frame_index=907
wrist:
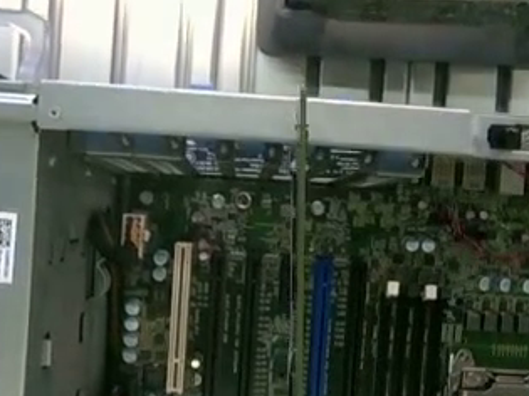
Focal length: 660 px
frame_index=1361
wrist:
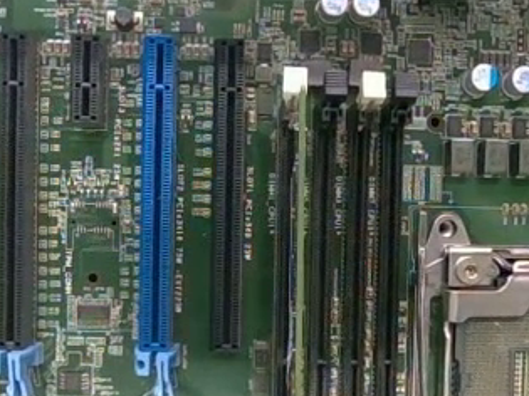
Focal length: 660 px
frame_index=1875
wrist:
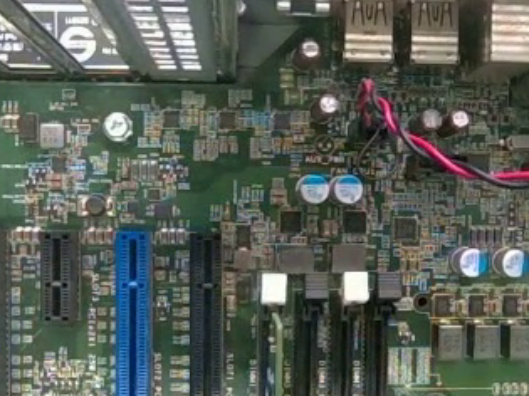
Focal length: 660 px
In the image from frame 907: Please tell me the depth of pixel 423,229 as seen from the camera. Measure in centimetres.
about 39.1cm
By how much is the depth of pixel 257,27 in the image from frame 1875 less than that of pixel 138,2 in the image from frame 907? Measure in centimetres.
22.2cm
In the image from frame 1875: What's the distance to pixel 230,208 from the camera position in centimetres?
about 19.2cm
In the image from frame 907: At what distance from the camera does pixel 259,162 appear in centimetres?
about 29.2cm
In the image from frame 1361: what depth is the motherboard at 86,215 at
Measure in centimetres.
about 19.9cm
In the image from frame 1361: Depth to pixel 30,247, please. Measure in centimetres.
about 19.7cm
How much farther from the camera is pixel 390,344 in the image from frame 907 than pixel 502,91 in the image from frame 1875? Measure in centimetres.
18.9cm
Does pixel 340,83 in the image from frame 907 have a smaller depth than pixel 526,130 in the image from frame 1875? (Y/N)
N
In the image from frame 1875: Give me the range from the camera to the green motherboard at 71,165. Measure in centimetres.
about 19.0cm
